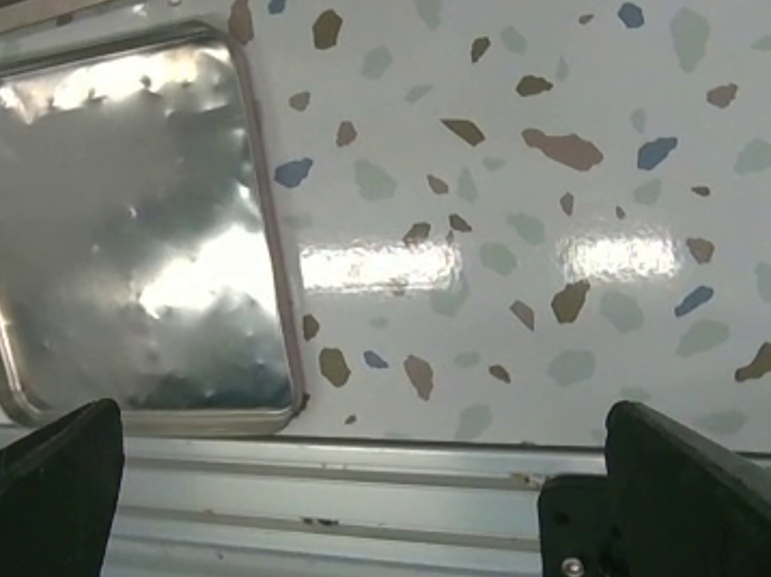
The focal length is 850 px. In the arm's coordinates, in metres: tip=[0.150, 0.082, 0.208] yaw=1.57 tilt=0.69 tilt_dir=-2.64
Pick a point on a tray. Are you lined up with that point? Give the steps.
Tray: at (97, 166)
Spot straight below the gripper: (562, 232)
Gap right in the image ≈ -0.220 m
Gap up in the image ≈ 0.018 m
Image right, in the arm's axes = (cos(yaw), sin(yaw)) = (cos(1.57), sin(1.57)) = (0.001, 1.000)
Image up, in the arm's axes = (-sin(yaw), cos(yaw)) = (-1.000, 0.001)
Move = gap right · image right + gap up · image up = -0.220 · (0.001, 1.000) + 0.018 · (-1.000, 0.001) = (-0.018, -0.220) m
New position = tip + move = (0.150, 0.082) + (-0.018, -0.220) = (0.132, -0.138) m
Distance to move = √((-0.018)² + (-0.220)²) = 0.221 m
Lined up (within 0.02 m)? 0.221 ≥ 0.02, so no
